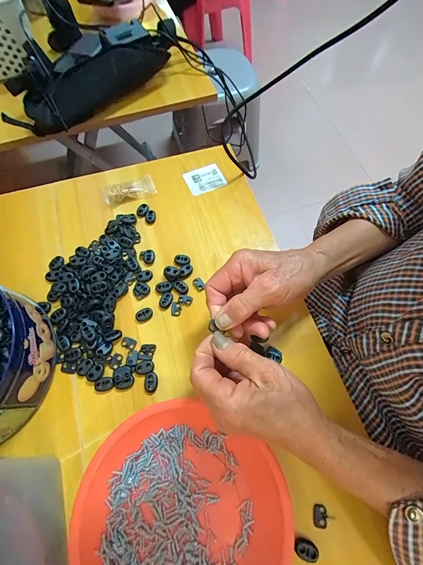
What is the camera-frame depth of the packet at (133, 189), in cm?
42.6
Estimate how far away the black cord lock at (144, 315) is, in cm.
34.9
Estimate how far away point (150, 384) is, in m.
0.314
